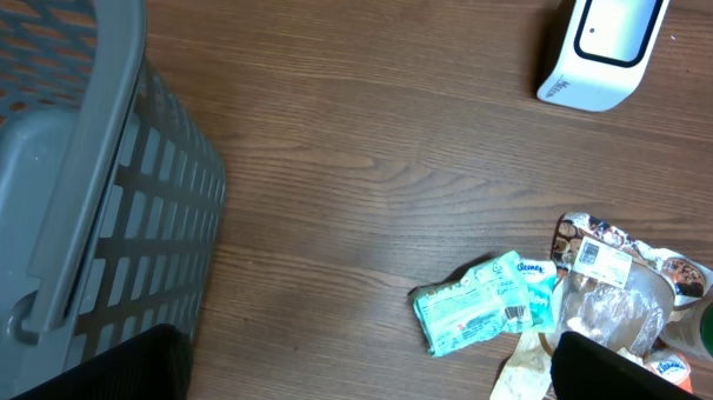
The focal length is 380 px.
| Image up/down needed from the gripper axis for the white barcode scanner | Up |
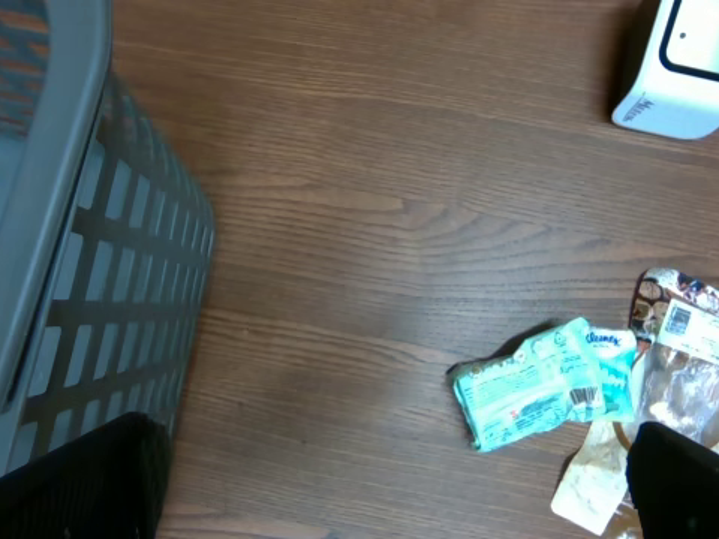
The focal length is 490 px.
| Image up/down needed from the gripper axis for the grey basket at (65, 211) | Up |
